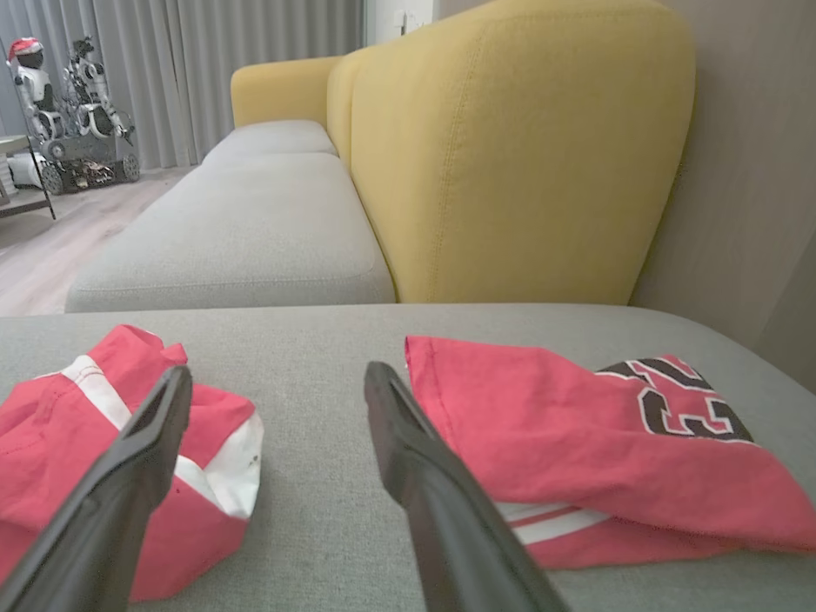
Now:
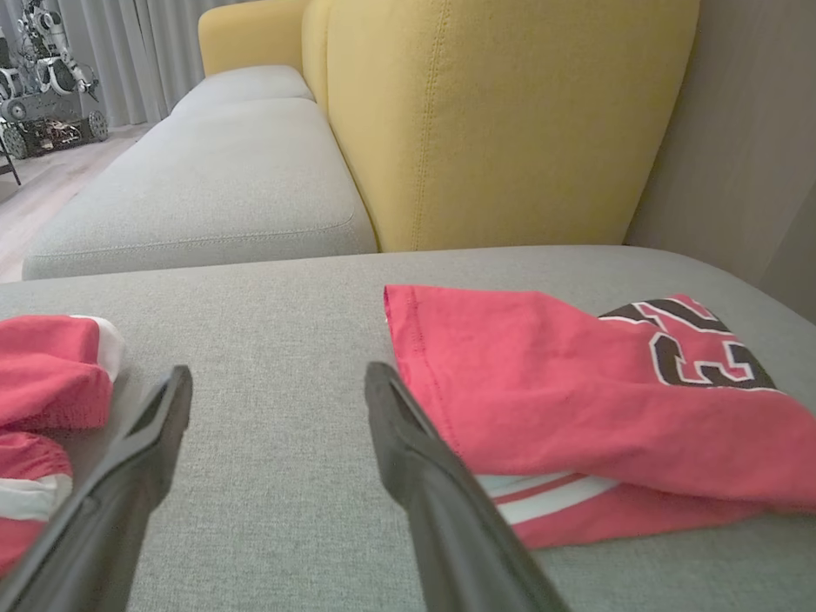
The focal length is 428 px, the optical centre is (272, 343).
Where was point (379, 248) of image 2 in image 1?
[397, 297]
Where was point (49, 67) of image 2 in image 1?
[89, 112]
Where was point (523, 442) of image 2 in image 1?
[523, 475]
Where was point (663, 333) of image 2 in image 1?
[651, 388]
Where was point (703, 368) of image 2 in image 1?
[686, 420]
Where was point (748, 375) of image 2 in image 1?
[728, 428]
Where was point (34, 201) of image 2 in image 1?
[68, 235]
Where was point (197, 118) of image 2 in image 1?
[228, 169]
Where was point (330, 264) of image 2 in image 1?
[353, 312]
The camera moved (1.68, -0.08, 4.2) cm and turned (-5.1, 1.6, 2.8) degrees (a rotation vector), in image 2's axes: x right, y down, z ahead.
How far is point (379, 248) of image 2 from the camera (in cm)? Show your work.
In image 1: (397, 297)
Lens distortion: small
Corrected for the turn = (397, 297) rotated by (5.1, -1.6, -2.8) degrees = (382, 253)
Shift in y = 253 - 248 = 5 px, too small to triangulate
Depth: about 67.0 cm
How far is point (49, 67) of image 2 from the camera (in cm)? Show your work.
In image 1: (89, 112)
Lens distortion: small
Corrected for the turn = (89, 112) rotated by (5.1, -1.6, -2.8) degrees = (51, 67)
Shift in x = 51 - 49 = 2 px, too small to triangulate
Depth: about 285.3 cm
